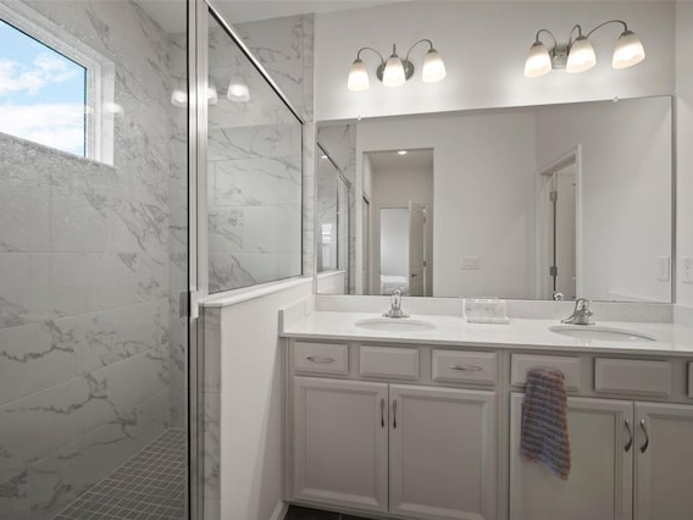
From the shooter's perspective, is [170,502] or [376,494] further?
[376,494]

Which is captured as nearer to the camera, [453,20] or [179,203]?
[179,203]

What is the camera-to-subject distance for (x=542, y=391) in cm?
143

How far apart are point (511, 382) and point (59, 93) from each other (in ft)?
5.94

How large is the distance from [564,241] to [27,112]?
2.26 metres

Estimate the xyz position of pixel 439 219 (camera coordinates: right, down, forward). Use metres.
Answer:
(0.53, -0.23, 2.11)

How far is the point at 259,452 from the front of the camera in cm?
142

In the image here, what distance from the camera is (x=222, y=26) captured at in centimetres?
136

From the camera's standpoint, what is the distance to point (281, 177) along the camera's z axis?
1.97m

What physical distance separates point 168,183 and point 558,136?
1.95 meters

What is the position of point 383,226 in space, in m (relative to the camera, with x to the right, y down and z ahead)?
(0.22, -0.20, 2.18)

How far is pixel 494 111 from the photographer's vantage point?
2.05 metres

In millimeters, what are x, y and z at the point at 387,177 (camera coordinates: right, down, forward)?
(240, -487, 2169)

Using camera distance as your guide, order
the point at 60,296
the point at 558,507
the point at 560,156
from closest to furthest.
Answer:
the point at 60,296
the point at 558,507
the point at 560,156

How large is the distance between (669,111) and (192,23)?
7.33 feet

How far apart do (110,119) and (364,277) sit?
58.2 inches

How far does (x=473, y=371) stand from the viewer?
1.51 meters

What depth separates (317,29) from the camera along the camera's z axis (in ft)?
7.31

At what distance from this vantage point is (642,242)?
1.90m

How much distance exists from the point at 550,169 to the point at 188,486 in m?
2.18

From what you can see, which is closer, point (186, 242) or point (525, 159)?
point (186, 242)

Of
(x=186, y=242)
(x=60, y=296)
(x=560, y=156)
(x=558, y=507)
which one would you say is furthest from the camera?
(x=560, y=156)

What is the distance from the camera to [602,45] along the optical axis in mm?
1953
